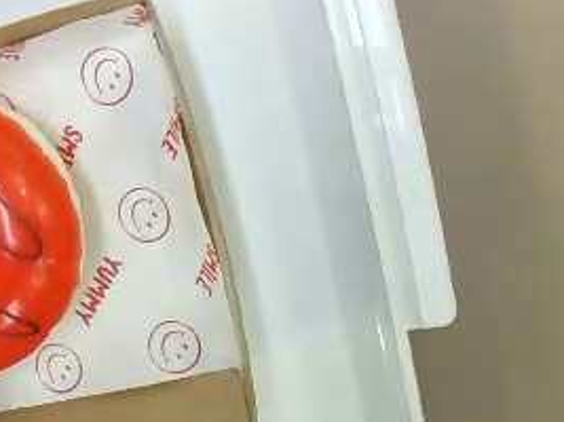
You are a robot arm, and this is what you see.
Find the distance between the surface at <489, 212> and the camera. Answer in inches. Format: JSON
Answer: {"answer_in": 9.3}
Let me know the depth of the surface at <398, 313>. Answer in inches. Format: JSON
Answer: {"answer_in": 8.7}
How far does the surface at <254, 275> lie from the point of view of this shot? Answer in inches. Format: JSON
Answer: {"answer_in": 9.4}
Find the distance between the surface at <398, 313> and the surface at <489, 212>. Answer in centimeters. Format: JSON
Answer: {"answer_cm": 4.6}
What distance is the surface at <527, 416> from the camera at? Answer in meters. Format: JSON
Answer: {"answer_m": 0.248}
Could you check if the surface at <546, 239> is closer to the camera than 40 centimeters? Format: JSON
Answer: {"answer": true}
